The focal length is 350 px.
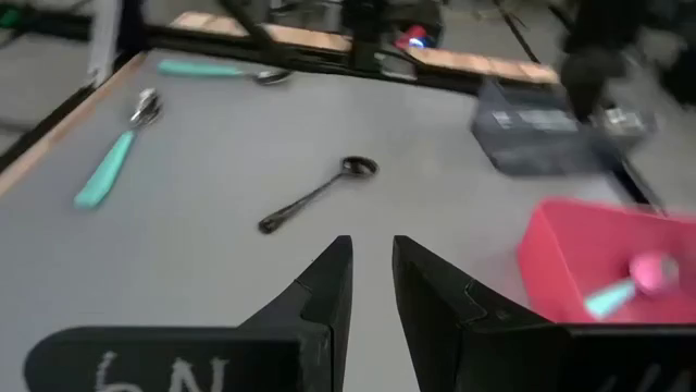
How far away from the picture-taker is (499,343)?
5.2cm

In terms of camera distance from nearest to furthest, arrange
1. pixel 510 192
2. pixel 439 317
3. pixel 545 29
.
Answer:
pixel 439 317
pixel 510 192
pixel 545 29

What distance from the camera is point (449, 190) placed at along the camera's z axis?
42.0 cm

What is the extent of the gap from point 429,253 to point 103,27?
587 millimetres

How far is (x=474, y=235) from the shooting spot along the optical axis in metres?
0.374

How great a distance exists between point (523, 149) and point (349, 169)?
0.810 feet

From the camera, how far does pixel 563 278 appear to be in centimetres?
27.5

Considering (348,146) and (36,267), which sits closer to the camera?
(36,267)

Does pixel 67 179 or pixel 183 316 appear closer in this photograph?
pixel 183 316

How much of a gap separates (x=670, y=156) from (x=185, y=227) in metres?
2.815

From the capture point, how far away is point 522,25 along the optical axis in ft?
11.251

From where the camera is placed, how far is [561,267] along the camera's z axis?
277 mm

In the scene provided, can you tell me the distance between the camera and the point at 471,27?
3267mm

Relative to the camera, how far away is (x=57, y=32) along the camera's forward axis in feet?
1.813

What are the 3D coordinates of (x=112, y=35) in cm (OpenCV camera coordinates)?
(-33.1, -22.1, 49.4)

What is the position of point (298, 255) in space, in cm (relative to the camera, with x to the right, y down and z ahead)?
(-4.4, 5.9, 32.9)

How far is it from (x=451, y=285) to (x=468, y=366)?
0.055 ft
